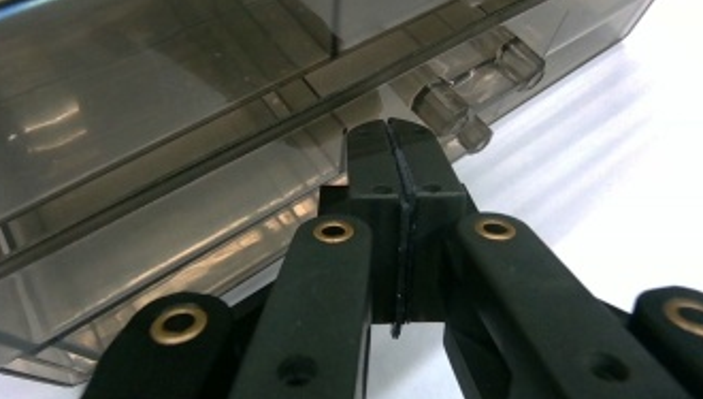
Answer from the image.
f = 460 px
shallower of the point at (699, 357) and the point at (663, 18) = the point at (699, 357)
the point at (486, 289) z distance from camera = 6.7 cm
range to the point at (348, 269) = 6.9 cm
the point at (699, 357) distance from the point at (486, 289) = 2.5 cm
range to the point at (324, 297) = 6.4 cm
